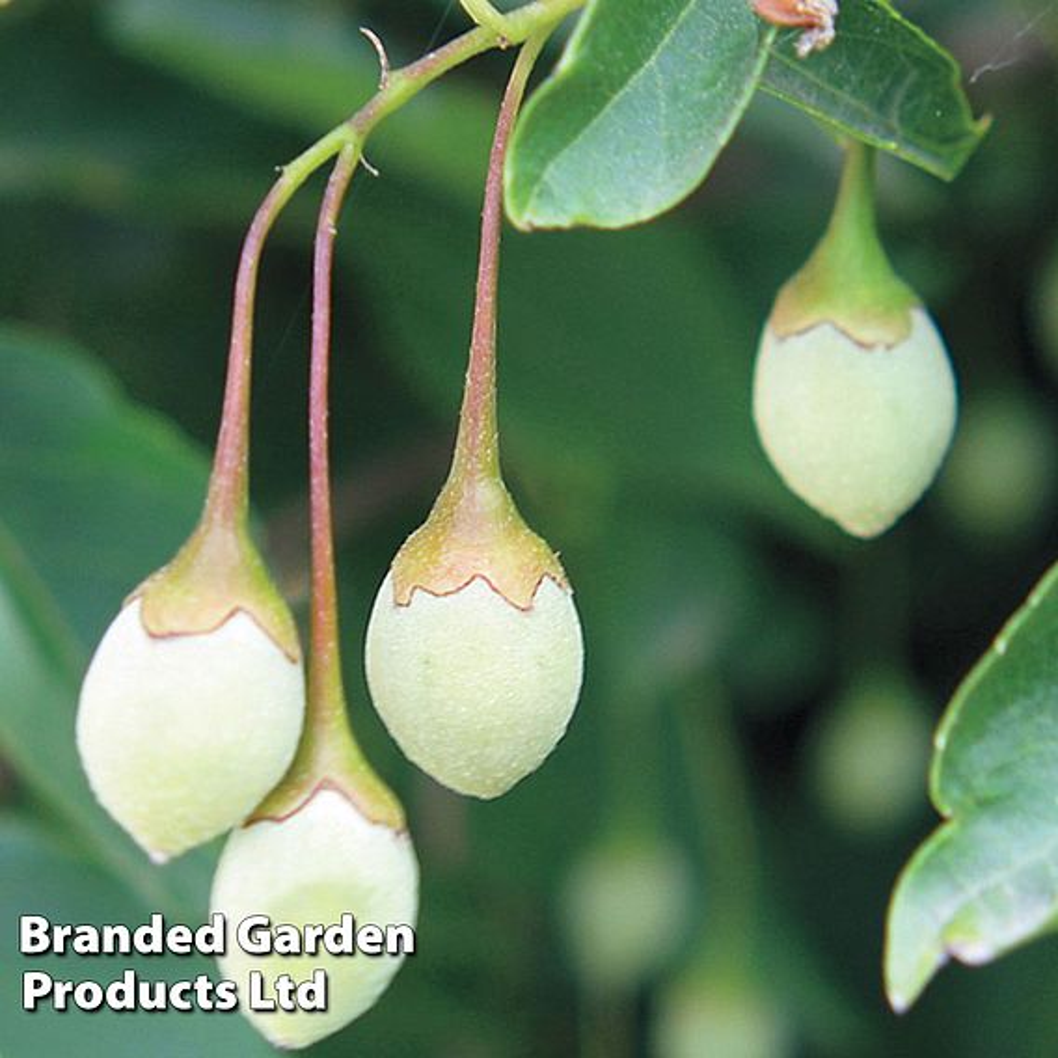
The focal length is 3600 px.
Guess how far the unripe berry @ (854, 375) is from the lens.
7.0 inches
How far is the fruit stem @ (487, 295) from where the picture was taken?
6.4 inches
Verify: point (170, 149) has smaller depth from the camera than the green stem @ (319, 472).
no
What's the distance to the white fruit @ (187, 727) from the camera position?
6.4 inches
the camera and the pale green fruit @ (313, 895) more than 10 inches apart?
no
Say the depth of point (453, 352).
10.4 inches
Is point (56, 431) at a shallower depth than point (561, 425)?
yes
